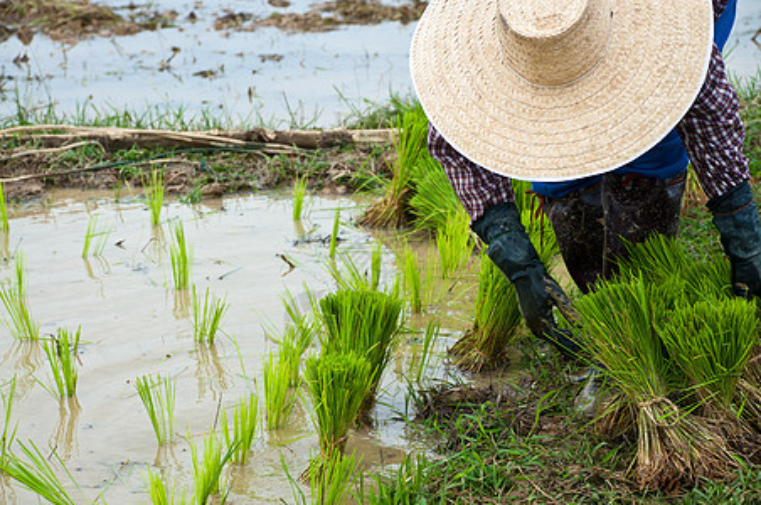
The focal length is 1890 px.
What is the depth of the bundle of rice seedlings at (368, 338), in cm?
537.1
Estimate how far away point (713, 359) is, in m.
4.422
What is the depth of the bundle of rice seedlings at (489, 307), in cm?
603.5
